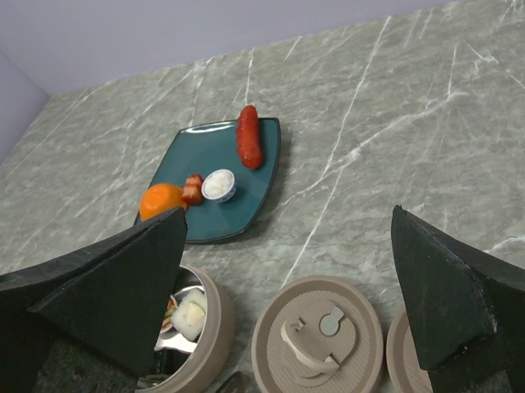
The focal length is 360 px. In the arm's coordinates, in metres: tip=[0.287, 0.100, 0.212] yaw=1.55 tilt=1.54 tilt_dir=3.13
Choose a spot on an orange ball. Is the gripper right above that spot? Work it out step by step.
Orange ball: pixel (161, 197)
Going straight down, the gripper lands at: (377, 329)
Error right in the image ≈ -0.240 m
Error up in the image ≈ 0.166 m
Image right, in the arm's axes = (cos(yaw), sin(yaw)) = (cos(1.55), sin(1.55)) = (0.021, 1.000)
Image up, in the arm's axes = (-sin(yaw), cos(yaw)) = (-1.000, 0.021)
Move = error right × image right + error up × image up = -0.240 × (0.021, 1.000) + 0.166 × (-1.000, 0.021) = (-0.171, -0.237) m
Goal = tip + move = (0.287, 0.100) + (-0.171, -0.237) = (0.116, -0.137) m
Length of the move = √((-0.171)² + (-0.237)²) = 0.292 m
Lined up (within 0.02 m)? 0.292 ≥ 0.02, so no
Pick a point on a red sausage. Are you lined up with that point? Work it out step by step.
Red sausage: pixel (248, 123)
Going straight down, the gripper lands at: (377, 329)
Error right in the image ≈ -0.129 m
Error up in the image ≈ 0.255 m
Image right, in the arm's axes = (cos(yaw), sin(yaw)) = (cos(1.55), sin(1.55)) = (0.021, 1.000)
Image up, in the arm's axes = (-sin(yaw), cos(yaw)) = (-1.000, 0.021)
Move = error right × image right + error up × image up = -0.129 × (0.021, 1.000) + 0.255 × (-1.000, 0.021) = (-0.258, -0.124) m
Goal = tip + move = (0.287, 0.100) + (-0.258, -0.124) = (0.029, -0.024) m
Length of the move = √((-0.258)² + (-0.124)²) = 0.286 m
Lined up (within 0.02 m)? 0.286 ≥ 0.02, so no
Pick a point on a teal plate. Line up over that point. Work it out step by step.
Teal plate: pixel (202, 149)
Going straight down, the gripper lands at: (377, 329)
Error right in the image ≈ -0.215 m
Error up in the image ≈ 0.258 m
Image right, in the arm's axes = (cos(yaw), sin(yaw)) = (cos(1.55), sin(1.55)) = (0.021, 1.000)
Image up, in the arm's axes = (-sin(yaw), cos(yaw)) = (-1.000, 0.021)
Move = error right × image right + error up × image up = -0.215 × (0.021, 1.000) + 0.258 × (-1.000, 0.021) = (-0.263, -0.210) m
Goal = tip + move = (0.287, 0.100) + (-0.263, -0.210) = (0.024, -0.110) m
Length of the move = √((-0.263)² + (-0.210)²) = 0.337 m
Lined up before moving (within 0.02 m)? 0.337 ≥ 0.02, so no
